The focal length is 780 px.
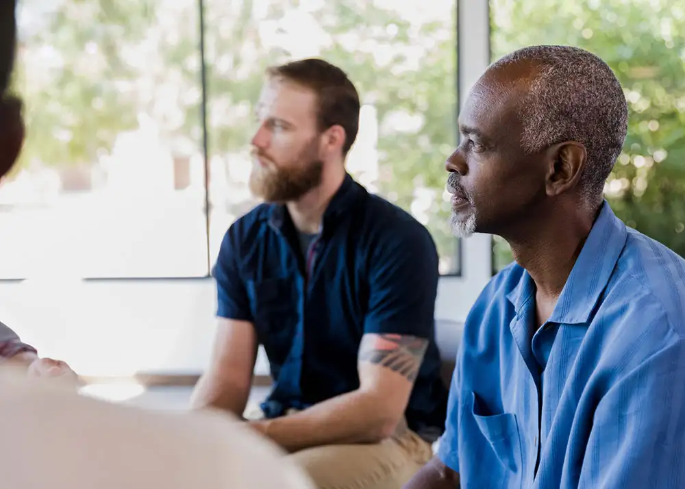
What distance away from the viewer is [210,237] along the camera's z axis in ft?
13.5

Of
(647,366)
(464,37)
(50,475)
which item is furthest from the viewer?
(464,37)

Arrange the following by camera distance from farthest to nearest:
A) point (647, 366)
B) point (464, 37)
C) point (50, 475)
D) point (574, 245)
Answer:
1. point (464, 37)
2. point (574, 245)
3. point (647, 366)
4. point (50, 475)

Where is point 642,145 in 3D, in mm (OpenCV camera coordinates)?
(1468, -484, 3801)

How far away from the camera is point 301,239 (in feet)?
6.00

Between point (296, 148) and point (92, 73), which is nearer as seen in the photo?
point (296, 148)

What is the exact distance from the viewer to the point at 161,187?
13.4 feet

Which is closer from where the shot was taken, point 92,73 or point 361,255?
point 361,255

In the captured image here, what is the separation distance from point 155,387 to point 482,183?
318 centimetres

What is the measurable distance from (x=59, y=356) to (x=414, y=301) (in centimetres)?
113

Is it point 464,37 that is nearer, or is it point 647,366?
point 647,366

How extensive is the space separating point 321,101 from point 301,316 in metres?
0.53

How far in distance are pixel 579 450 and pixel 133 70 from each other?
358 cm

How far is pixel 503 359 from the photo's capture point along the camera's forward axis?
1263 millimetres

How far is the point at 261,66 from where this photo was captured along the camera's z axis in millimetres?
4020

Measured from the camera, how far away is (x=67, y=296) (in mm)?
4125

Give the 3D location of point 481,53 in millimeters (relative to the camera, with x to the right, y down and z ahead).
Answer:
(709, -974, 3957)

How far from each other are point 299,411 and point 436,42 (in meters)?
2.71

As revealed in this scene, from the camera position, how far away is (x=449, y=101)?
402 centimetres

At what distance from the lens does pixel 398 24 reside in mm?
3980

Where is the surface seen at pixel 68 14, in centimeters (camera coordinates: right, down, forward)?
(-129, -108, 366)

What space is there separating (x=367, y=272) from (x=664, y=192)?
2.61 metres

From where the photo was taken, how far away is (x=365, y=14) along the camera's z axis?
397 cm
